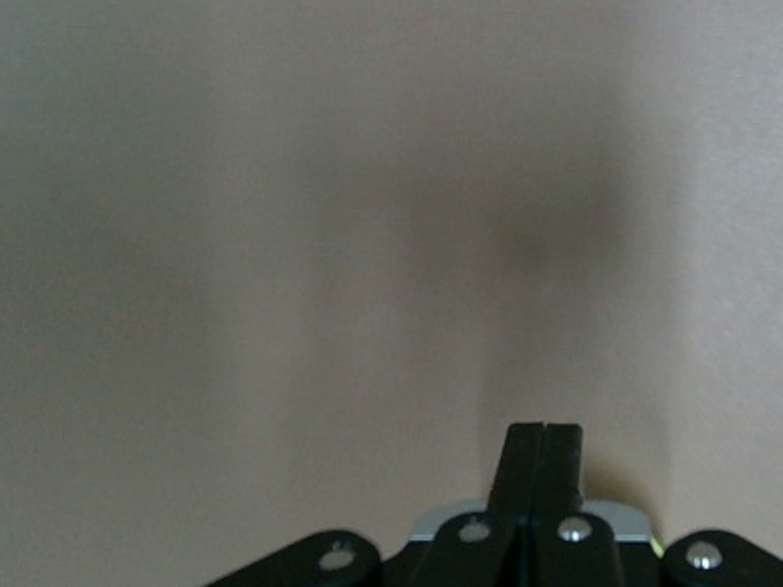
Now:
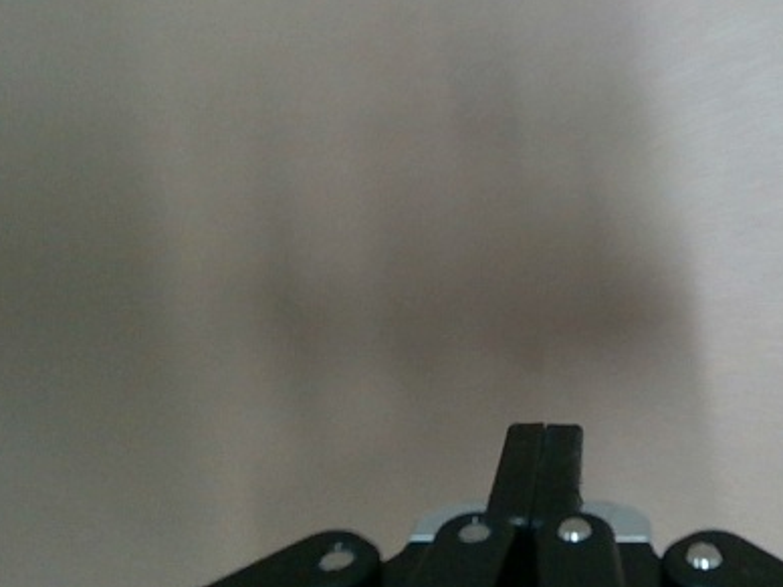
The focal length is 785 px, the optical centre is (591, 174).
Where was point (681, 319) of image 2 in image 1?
hidden
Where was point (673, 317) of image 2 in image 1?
hidden
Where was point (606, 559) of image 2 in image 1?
on the gripper
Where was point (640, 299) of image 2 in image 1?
hidden
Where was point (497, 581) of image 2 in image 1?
on the gripper
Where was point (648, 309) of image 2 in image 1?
hidden
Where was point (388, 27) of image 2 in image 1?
[505, 333]
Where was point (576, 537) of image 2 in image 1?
on the gripper
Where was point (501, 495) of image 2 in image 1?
on the gripper
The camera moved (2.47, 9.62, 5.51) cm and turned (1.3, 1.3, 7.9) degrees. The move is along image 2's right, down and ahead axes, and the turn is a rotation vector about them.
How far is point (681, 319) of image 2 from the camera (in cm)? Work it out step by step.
Same point in image 1: hidden, so can't triangulate
Depth by eye ≈ 19.3 cm
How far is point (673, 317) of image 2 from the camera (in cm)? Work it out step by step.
Same point in image 1: hidden, so can't triangulate
Depth by eye ≈ 19.3 cm
